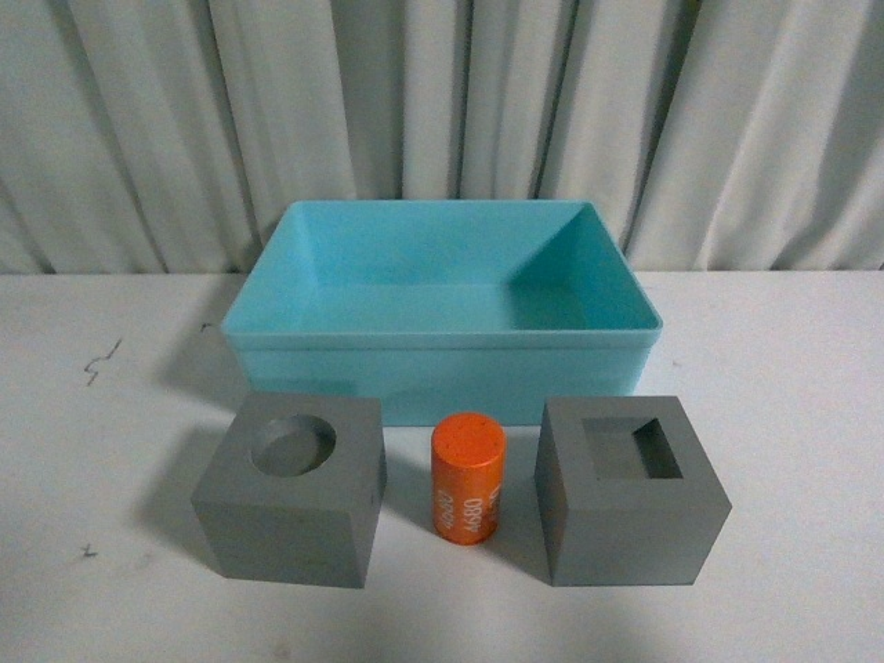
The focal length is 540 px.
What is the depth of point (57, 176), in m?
0.54
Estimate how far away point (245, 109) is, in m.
0.50
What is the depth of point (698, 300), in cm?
63.1
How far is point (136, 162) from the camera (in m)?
0.53
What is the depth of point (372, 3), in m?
0.49
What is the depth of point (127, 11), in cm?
45.3
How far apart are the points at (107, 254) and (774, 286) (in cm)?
79.9
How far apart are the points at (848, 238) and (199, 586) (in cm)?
75.2
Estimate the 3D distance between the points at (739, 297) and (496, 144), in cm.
35.1
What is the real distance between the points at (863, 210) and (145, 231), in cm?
80.5
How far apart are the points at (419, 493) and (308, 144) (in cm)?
37.7
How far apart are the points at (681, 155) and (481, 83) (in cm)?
21.6
